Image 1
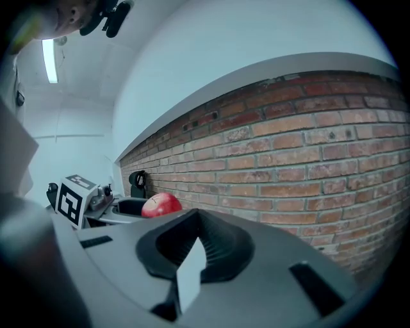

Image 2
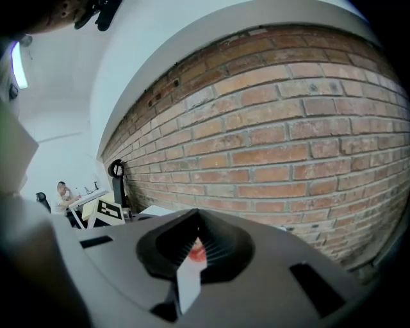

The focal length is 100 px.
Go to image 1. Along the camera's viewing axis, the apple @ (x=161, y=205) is one hundred fifty-two millimetres out.
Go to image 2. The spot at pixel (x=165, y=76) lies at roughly three hundred thirty-four millimetres from the camera.
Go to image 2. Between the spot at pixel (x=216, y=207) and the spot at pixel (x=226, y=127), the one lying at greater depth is the spot at pixel (x=216, y=207).
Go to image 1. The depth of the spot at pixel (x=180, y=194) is six hundred two millimetres.
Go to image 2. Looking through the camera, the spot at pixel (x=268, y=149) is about two hundred forty-five millimetres away.
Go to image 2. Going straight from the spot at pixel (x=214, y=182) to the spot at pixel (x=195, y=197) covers one hundred twenty-eight millimetres.
